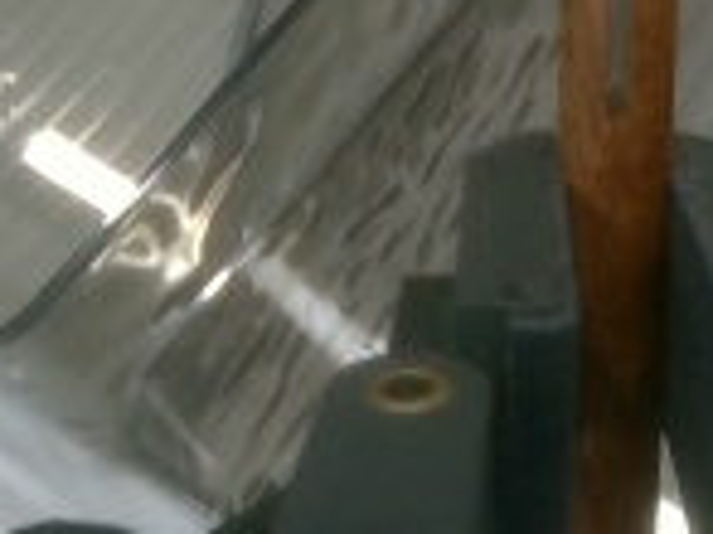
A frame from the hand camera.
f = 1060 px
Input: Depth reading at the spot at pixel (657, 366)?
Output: approximately 92 mm
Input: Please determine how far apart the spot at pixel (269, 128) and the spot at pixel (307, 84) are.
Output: approximately 12 mm
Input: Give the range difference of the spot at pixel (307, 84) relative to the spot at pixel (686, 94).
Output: approximately -49 mm
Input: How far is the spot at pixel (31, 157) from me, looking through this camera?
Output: approximately 284 mm
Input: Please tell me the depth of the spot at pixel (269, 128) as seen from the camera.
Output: approximately 210 mm
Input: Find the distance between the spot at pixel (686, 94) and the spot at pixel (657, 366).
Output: approximately 187 mm
